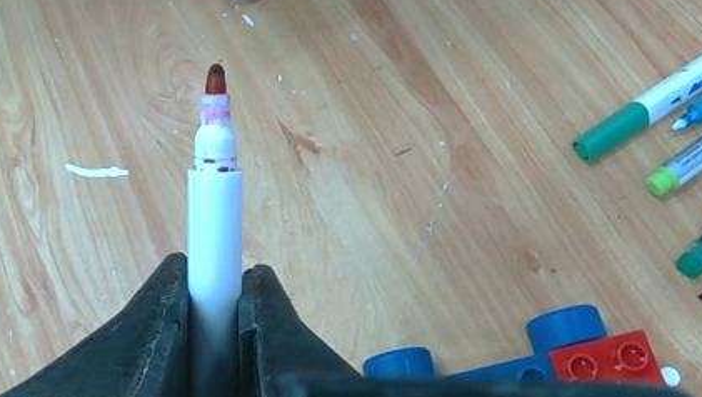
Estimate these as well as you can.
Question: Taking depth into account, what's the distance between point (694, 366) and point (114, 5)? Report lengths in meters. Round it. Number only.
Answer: 0.31

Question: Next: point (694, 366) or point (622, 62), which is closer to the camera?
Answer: point (694, 366)

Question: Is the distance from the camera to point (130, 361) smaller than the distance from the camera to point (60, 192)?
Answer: Yes

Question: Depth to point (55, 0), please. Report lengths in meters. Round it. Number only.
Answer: 0.37

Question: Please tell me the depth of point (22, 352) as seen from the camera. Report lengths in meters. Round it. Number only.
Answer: 0.31

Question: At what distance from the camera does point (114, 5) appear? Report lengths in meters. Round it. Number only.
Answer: 0.37

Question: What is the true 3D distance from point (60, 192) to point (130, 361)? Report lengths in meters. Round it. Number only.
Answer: 0.27

